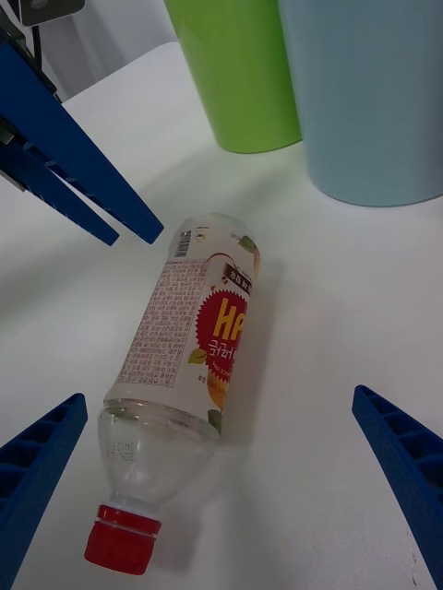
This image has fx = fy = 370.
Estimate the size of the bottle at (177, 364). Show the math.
Physical size ~ 20.7 cm
Opposite edges: (116, 569), (222, 215)
Size in pixels = sqrt((222 - 116)**2 + (569 - 215)**2) = 370 px
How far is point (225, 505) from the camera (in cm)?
20.1
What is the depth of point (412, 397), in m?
0.20
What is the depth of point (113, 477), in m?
0.18
